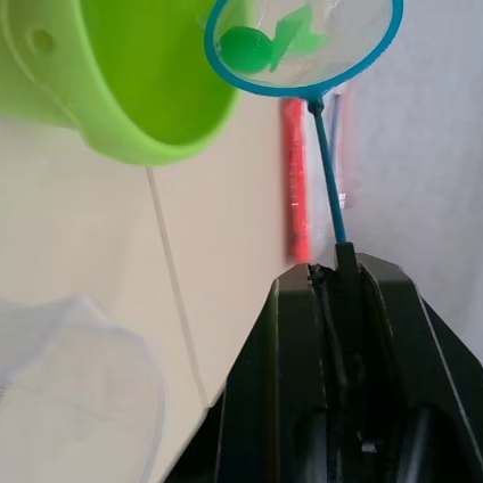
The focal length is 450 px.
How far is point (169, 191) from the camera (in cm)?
31.3
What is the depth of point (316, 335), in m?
0.066
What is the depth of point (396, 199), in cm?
80.3
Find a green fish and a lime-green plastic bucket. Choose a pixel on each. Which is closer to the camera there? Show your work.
Green fish: pixel (247, 50), depth ≈ 16.0 cm
Lime-green plastic bucket: pixel (14, 62), depth ≈ 13.2 cm
Compare the depths: 13.2 < 16.0
Answer: lime-green plastic bucket
